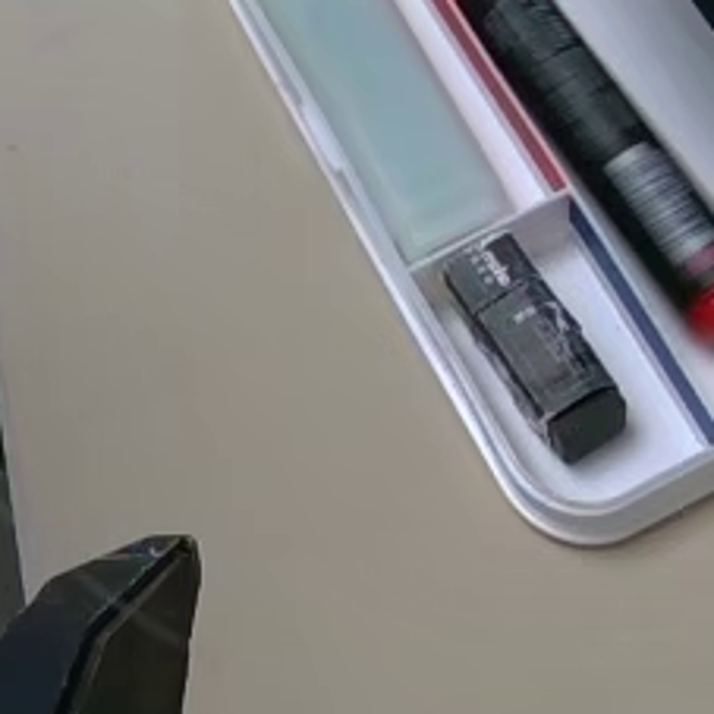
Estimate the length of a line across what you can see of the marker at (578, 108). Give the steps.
Real span ≈ 1.6 cm
Edge pixels: (547, 131), (613, 83)
Span in the image = √((613 − 547)² + (131 − 83)²) = 82 px
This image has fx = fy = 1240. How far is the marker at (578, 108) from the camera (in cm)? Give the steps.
Depth = focal length × real span / span in the image = 1240 × 1.6 / 82 = 24.2 cm
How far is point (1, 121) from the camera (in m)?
0.270
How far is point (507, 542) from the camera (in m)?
0.233
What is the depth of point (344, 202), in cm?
25.8
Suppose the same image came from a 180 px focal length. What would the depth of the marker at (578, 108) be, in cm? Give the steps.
Depth = focal length × real span / span in the image = 180 × 1.6 / 82 = 3.5 cm
